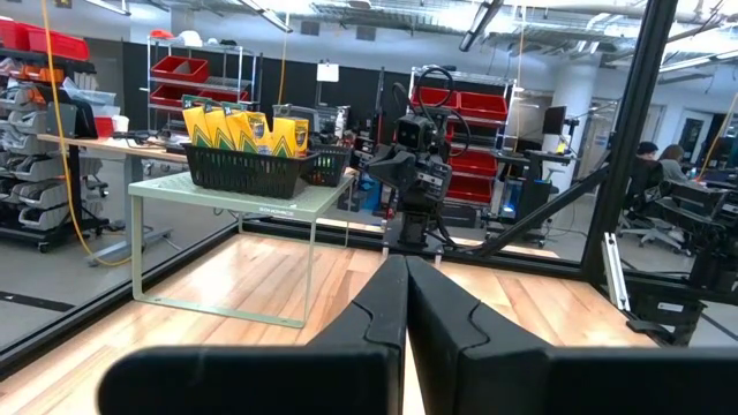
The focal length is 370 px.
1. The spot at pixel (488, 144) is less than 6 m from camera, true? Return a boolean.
True
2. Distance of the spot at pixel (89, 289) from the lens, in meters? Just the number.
2.01
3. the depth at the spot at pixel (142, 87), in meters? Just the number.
4.47
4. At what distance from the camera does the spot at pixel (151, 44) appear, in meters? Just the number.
4.32
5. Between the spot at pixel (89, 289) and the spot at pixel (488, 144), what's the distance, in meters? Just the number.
3.61
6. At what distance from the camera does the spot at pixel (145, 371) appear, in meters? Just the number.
0.03
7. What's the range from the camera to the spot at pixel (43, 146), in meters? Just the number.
2.23
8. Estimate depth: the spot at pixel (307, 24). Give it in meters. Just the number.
4.60
